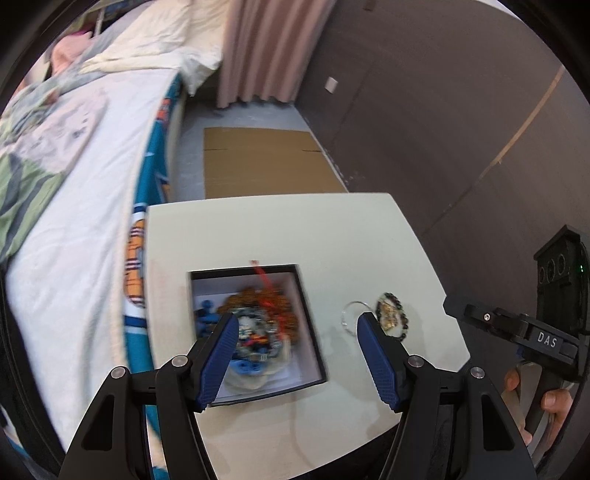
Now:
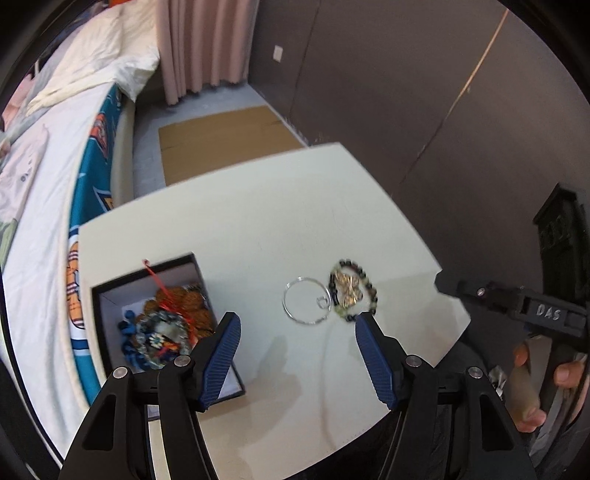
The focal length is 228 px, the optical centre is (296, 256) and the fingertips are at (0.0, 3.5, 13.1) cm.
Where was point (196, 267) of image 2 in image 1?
[296, 276]
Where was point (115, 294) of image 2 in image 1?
[207, 282]
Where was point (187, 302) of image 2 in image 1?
[279, 303]
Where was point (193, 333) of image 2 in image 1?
[282, 331]
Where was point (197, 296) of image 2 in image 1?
[285, 300]
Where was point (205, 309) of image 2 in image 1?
[292, 312]
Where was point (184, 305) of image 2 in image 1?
[274, 305]
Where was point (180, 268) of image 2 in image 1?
[278, 274]
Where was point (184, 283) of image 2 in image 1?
[270, 286]
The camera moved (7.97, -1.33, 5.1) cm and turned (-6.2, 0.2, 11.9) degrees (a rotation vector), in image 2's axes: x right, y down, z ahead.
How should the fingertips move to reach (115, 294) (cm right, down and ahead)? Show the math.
Match in image 1: (207, 282)
Lens distortion: too large to triangulate
Depth ~ 15.0 cm
Right of the camera ~ -15.8 cm
Down from the camera ~ 3.3 cm
From the fingertips = (right, down, depth) - fingertips = (-15.8, 3.3, 15.0) - (0.0, 3.5, 13.1) = (-15.8, -0.2, 1.9) cm
Between the fingers? no
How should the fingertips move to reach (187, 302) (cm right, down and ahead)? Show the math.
Match in image 1: (279, 303)
Lens distortion: too large to triangulate
Depth ~ 17.3 cm
Right of the camera ~ -9.1 cm
Down from the camera ~ 3.8 cm
From the fingertips = (right, down, depth) - fingertips = (-9.1, 3.8, 17.3) - (0.0, 3.5, 13.1) = (-9.1, 0.3, 4.2) cm
Between the fingers? no
